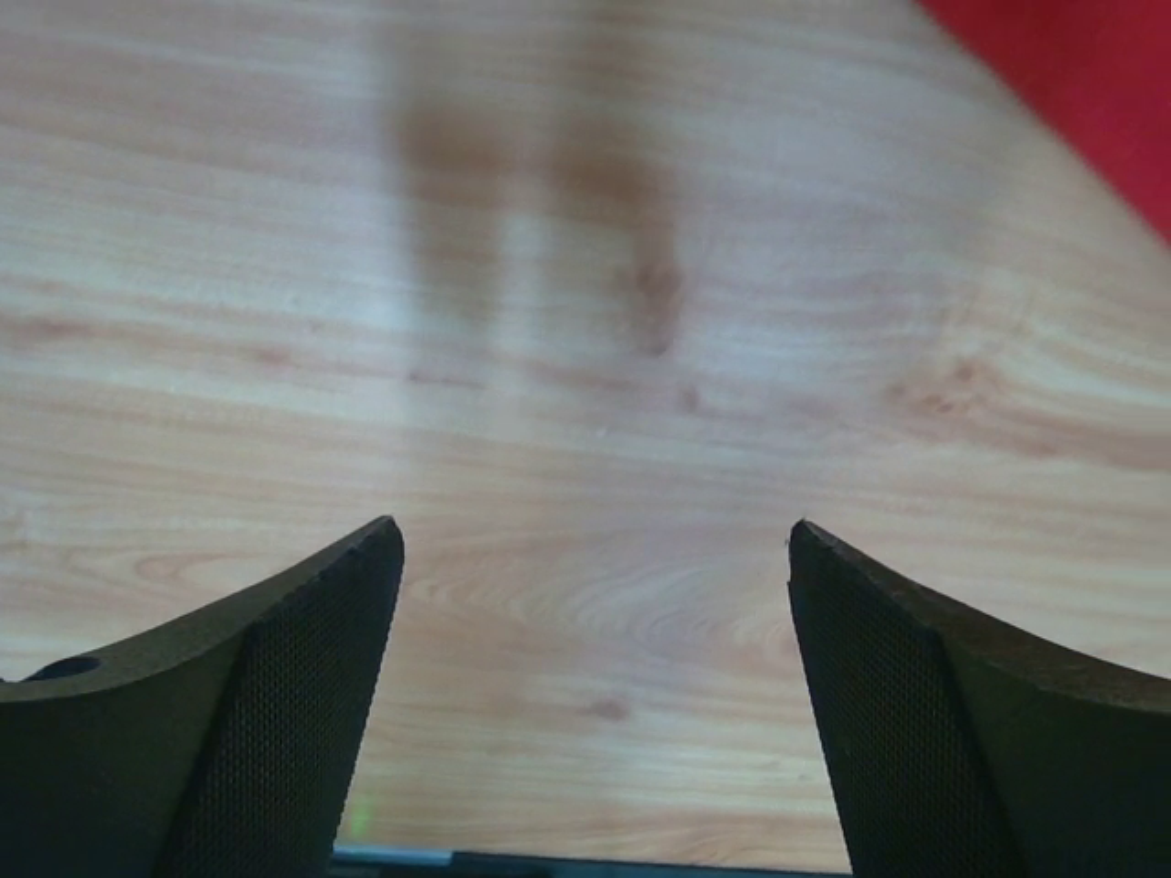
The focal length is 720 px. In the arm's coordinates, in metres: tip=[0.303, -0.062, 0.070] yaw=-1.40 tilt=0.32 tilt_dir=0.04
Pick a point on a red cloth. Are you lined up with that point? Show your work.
Red cloth: pixel (1087, 63)
Going straight down, the gripper lands at: (584, 403)
Offset right in the picture: about 0.112 m
Offset up in the picture: about 0.086 m
Picture right, in the arm's axes = (cos(yaw), sin(yaw)) = (cos(-1.40), sin(-1.40)) = (0.170, -0.985)
Picture up, in the arm's axes = (-sin(yaw), cos(yaw)) = (0.985, 0.170)
Move = offset right * picture right + offset up * picture up = 0.112 * (0.170, -0.985) + 0.086 * (0.985, 0.170) = (0.104, -0.096) m
New position = tip + move = (0.303, -0.062) + (0.104, -0.096) = (0.407, -0.158) m
Distance to move = sqrt(0.104^2 + (-0.096)^2) = 0.142 m
Lined up (within 0.02 m)? 0.142 >= 0.02, so no
